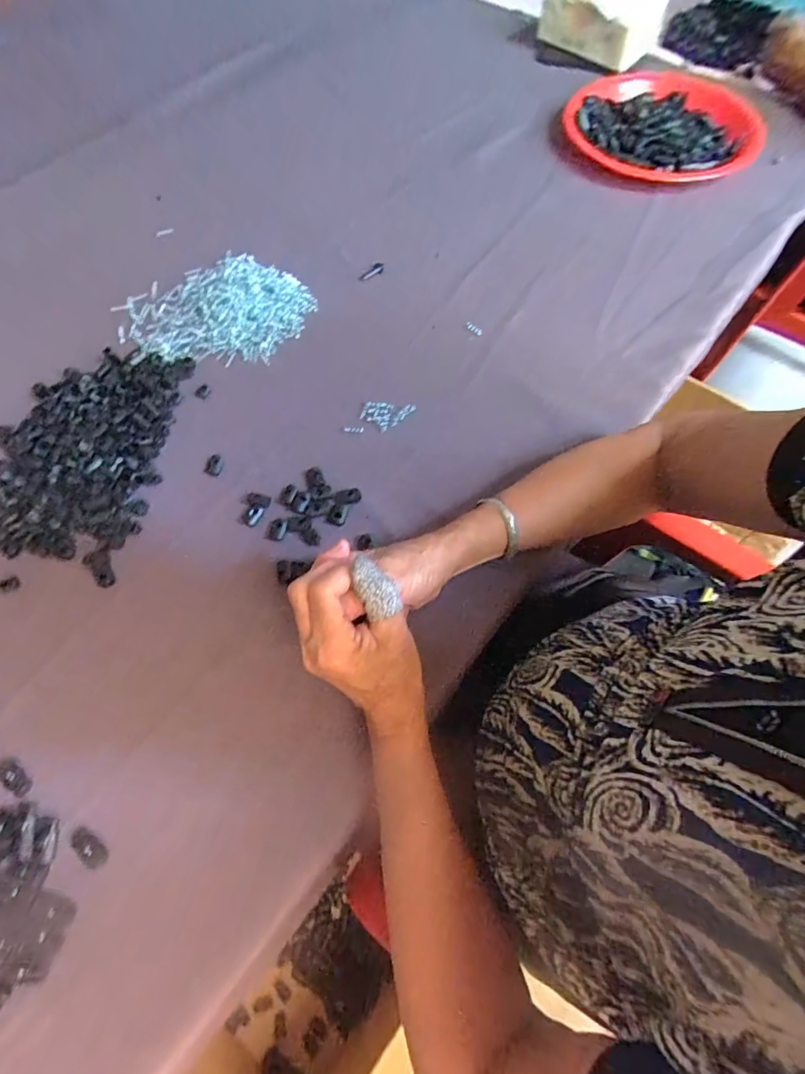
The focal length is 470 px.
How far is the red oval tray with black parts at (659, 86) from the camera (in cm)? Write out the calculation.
Endpoints: (560, 128), (767, 128)
Physical size: about 29.6 cm
Size in the image = 767 - 560 = 207 px
Depth = focal length * physical size / size in the image = 470 * 29.6 / 207 = 67.2 cm
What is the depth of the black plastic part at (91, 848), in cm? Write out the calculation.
Endpoints: (72, 830), (104, 864)
Physical size: about 3.4 cm
Size in the image = sqrt((104 - 72)^2 + (864 - 830)^2) = 47 px
Depth = focal length * physical size / size in the image = 470 * 3.4 / 47 = 34.0 cm
